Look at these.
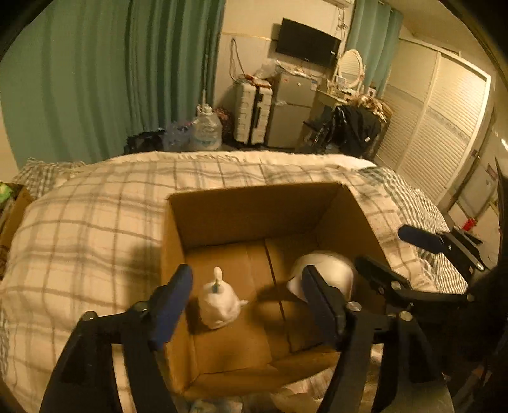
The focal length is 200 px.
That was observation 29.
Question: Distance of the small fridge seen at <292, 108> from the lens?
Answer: The depth is 5.4 ft.

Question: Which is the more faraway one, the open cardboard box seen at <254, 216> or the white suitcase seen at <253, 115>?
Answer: The white suitcase is more distant.

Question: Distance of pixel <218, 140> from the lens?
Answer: The camera is 5.1 ft from pixel <218, 140>.

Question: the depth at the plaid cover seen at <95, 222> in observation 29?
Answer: It's about 0.7 ft away.

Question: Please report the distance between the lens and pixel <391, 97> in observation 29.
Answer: About 5.7 ft from the camera.

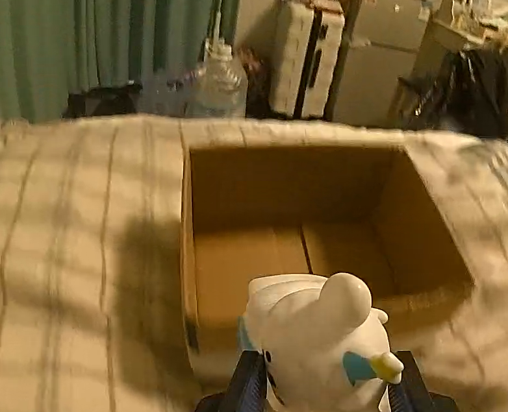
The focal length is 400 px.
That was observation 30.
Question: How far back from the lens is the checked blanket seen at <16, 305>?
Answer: Roughly 0.9 ft from the viewpoint.

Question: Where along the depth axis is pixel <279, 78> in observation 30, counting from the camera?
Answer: I'd say 6.4 ft.

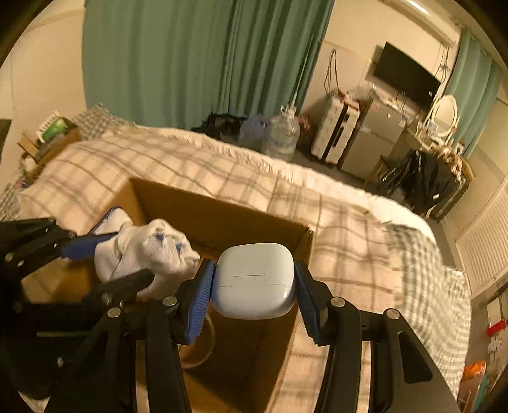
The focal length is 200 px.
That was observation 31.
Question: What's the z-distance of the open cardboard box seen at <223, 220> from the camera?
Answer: Roughly 0.7 ft.

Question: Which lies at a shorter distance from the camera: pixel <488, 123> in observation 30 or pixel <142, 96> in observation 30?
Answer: Pixel <488, 123> in observation 30.

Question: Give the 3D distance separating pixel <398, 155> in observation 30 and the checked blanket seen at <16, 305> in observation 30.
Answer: They're about 1.3 ft apart.

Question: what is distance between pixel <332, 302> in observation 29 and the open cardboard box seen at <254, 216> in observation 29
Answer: That's roughly 0.6 ft.

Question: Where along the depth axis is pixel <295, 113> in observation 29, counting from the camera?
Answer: The depth is 5.5 ft.

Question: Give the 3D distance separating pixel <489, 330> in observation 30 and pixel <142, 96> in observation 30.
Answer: It's about 6.2 ft.

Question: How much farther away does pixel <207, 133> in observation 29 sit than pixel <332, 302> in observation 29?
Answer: Pixel <207, 133> in observation 29 sits 4.4 ft further back.

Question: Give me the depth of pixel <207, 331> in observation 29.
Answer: Estimated at 0.7 ft.

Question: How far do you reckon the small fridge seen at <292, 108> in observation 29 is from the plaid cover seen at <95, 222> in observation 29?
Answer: Close to 6.2 ft.

